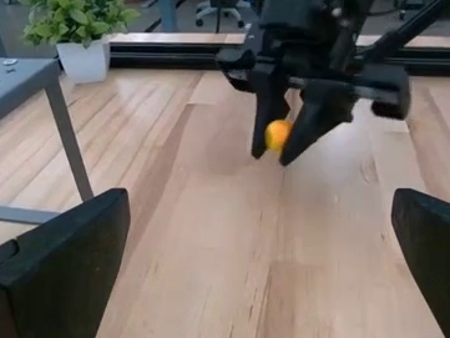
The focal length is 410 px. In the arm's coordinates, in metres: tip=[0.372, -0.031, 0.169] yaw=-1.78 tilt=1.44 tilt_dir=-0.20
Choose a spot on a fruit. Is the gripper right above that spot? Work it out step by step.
Fruit: at (278, 130)
Where the gripper would land: below the image
Gap right in the image ≈ 0.030 m
Gap up in the image ≈ 0.223 m
Image right, in the arm's axes = (cos(yaw), sin(yaw)) = (cos(-1.78), sin(-1.78)) = (-0.208, -0.978)
Image up, in the arm's axes = (-sin(yaw), cos(yaw)) = (0.978, -0.208)
Move = gap right * image right + gap up * image up = 0.030 * (-0.208, -0.978) + 0.223 * (0.978, -0.208) = (0.212, -0.076) m
Goal = tip + move = (0.372, -0.031) + (0.212, -0.076) = (0.584, -0.107) m
Distance to move = sqrt(0.212^2 + (-0.076)^2) = 0.225 m
Lined up (within 0.02 m)? 0.225 >= 0.02, so no
